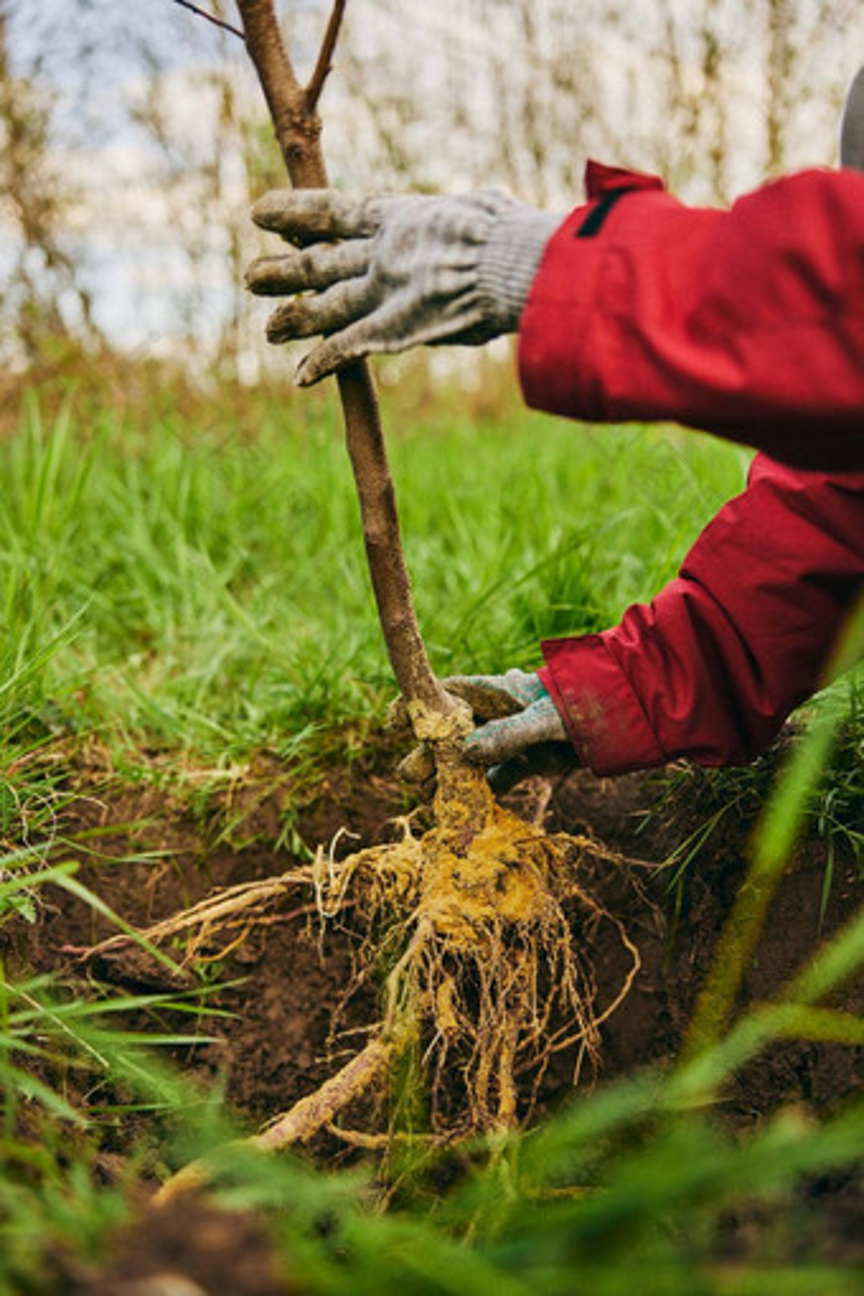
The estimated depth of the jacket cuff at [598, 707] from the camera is 105.2 cm.
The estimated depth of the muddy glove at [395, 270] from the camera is 90.2 cm.
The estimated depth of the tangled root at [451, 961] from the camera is 112.4 cm.
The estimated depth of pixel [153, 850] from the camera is 120.7 cm.
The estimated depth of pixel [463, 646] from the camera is 133.8 cm.
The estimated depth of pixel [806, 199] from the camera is 83.6 cm.
